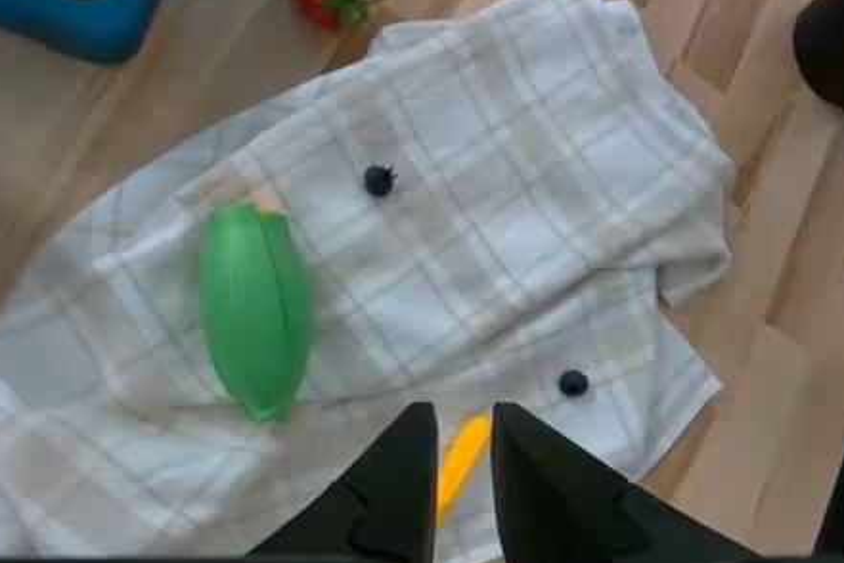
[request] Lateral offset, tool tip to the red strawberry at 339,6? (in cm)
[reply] The lateral offset of the red strawberry at 339,6 from the gripper fingertips is 5.1 centimetres to the left.
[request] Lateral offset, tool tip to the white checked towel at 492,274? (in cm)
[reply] The lateral offset of the white checked towel at 492,274 from the gripper fingertips is 2.8 centimetres to the right.
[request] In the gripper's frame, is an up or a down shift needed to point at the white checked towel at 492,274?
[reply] In the tool frame, the vertical direction toward the white checked towel at 492,274 is down.
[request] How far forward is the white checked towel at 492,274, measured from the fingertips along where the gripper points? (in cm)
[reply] In the gripper's forward direction, the gap from the tips to the white checked towel at 492,274 measures 21.8 centimetres.
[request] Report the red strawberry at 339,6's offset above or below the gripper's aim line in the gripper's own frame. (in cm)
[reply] From the hand camera's perspective, the red strawberry at 339,6 is offset from the gripper centerline by 10.2 centimetres up.
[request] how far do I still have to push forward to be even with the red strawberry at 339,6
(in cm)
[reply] Looking down the gripper's axis, the fingertips are behind the red strawberry at 339,6 by 25.8 centimetres.
